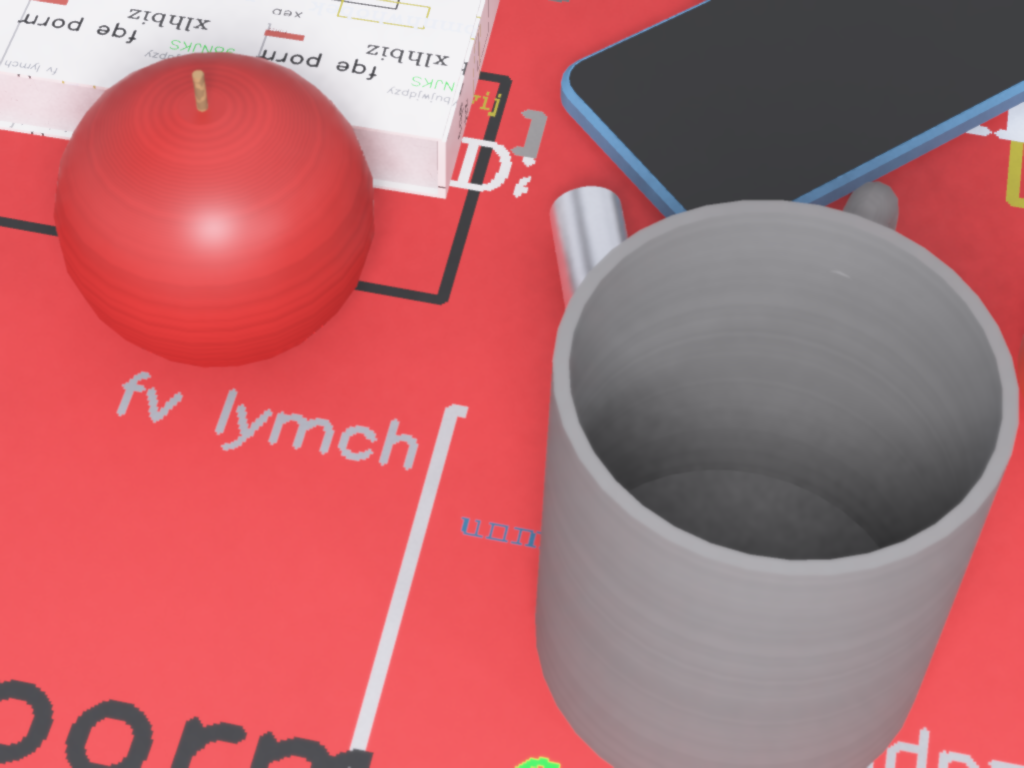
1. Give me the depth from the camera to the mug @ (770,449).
Approximately 0.470 m.
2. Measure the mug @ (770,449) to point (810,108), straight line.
Somewhere around 0.116 m.
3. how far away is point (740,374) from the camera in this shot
The camera is 0.449 m from point (740,374).
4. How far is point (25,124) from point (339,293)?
approx 0.122 m
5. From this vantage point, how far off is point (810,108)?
Looks like 0.543 m.
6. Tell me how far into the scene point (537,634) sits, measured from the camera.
0.450 m or so.
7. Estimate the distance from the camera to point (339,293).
I'd say 0.473 m.
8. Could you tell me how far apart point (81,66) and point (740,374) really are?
Somewhere around 0.194 m.
